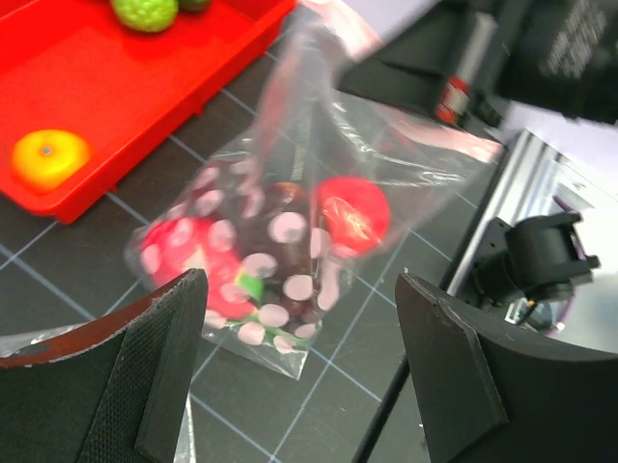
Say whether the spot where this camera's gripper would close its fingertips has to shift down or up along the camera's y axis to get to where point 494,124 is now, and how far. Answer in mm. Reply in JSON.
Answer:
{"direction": "up", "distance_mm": 79}

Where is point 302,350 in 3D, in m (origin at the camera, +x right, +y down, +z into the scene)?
(-0.008, 0.122, 0.395)

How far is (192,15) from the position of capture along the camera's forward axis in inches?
21.53

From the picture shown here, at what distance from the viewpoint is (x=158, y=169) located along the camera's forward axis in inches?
17.70

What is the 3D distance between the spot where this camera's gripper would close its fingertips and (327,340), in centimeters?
29.5

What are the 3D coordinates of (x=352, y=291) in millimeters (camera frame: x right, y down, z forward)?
(51, 70, 455)

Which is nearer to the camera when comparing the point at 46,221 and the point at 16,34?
the point at 46,221

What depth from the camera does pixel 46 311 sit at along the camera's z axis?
0.36 meters

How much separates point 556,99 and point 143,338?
20.0 centimetres

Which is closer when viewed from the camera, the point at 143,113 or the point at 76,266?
the point at 76,266

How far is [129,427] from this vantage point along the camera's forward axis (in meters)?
0.08

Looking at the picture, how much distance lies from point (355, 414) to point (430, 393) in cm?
32.9

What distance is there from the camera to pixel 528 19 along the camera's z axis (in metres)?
0.17

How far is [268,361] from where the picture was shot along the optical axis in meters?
0.38

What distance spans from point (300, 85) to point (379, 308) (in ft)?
0.93

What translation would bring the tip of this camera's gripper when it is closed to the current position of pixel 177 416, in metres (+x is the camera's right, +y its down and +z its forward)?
(-0.037, 0.037, -0.036)

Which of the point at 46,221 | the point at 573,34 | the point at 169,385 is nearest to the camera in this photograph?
the point at 169,385

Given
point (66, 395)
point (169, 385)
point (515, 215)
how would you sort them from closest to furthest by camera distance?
point (66, 395)
point (169, 385)
point (515, 215)

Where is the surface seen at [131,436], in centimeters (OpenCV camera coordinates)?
(-3.9, 4.5, 8.3)

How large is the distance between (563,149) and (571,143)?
0.02 meters

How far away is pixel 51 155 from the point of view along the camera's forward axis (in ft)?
1.19

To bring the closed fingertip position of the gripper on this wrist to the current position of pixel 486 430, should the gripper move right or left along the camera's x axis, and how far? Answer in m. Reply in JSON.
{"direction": "right", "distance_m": 0.039}

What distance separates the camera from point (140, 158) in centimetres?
43.5

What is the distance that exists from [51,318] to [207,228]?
0.587 feet

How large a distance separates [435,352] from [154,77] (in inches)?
20.15

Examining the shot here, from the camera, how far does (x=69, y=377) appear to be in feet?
0.20
